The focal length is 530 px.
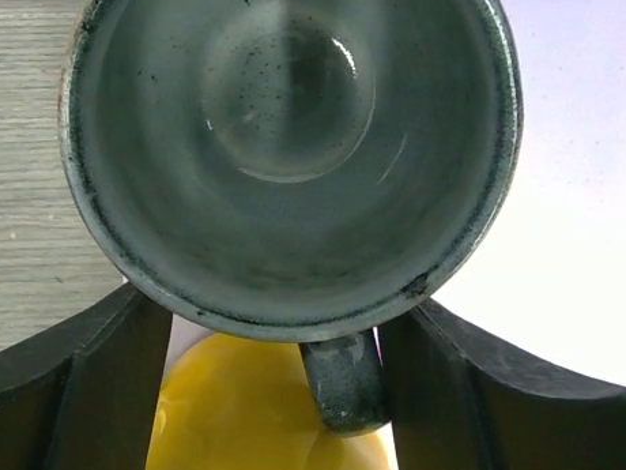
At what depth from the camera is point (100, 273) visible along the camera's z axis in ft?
0.632

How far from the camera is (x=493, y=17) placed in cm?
7.8

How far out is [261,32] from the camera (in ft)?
0.361

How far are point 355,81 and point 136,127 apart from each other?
50 millimetres

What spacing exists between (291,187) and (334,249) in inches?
0.85

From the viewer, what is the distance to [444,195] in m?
0.094

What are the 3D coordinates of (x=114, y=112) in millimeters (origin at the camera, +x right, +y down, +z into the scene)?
(-33, -20, 86)

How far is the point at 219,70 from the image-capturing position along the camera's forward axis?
111mm

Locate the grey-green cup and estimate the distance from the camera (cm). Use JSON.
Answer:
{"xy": [290, 111], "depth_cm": 11.9}

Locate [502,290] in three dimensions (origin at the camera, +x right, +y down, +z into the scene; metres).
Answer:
(0.070, 0.020, 0.202)

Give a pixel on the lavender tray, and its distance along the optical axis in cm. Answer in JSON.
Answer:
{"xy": [607, 136], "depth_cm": 18.4}

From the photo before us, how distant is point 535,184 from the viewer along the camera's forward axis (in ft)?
0.617

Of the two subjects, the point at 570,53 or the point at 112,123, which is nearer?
the point at 112,123

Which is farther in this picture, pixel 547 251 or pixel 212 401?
pixel 547 251

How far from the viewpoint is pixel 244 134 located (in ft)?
0.388

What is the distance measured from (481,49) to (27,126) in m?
0.152

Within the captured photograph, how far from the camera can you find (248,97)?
11.6 centimetres

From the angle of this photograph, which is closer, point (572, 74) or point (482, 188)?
point (482, 188)

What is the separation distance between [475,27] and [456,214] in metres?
0.029
